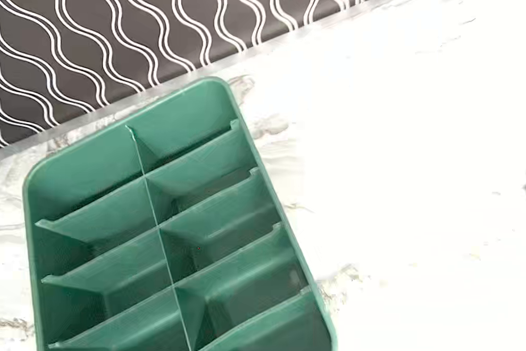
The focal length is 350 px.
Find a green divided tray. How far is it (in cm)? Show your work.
Location: (176, 295)
Endpoints: (37, 336), (288, 225)
Span in pixels = √((288 - 37)² + (336 - 225)²) = 274 px
Real span ≈ 23.3 cm
Depth = focal length · real span / span in pixels = 350 · 23.3 / 274 = 29.8 cm
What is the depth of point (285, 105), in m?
0.456
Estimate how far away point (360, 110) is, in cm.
43.6
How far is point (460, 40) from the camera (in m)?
0.450
